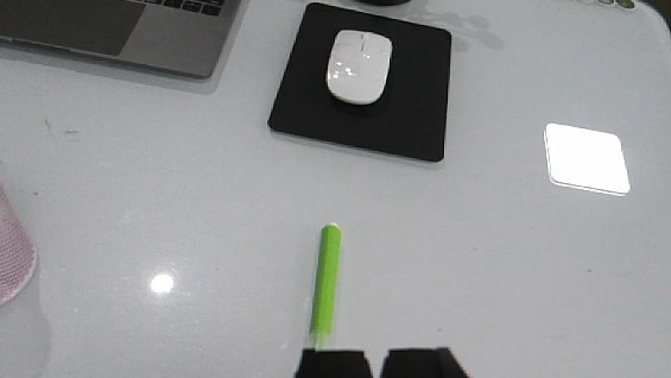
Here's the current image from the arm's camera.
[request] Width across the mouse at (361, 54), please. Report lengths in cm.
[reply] About 5.8 centimetres
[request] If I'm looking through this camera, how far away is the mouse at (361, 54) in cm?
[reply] About 57.4 centimetres
